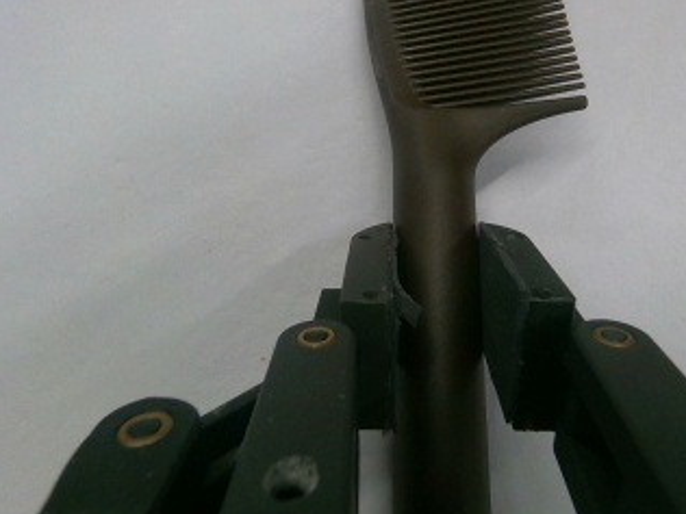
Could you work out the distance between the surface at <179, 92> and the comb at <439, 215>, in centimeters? 9 cm
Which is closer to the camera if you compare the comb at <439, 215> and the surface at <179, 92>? The comb at <439, 215>
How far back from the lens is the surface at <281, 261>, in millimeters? 120 mm
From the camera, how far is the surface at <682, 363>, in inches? 4 in
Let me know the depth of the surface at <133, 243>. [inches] 5 in
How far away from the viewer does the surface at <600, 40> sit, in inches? 5 in
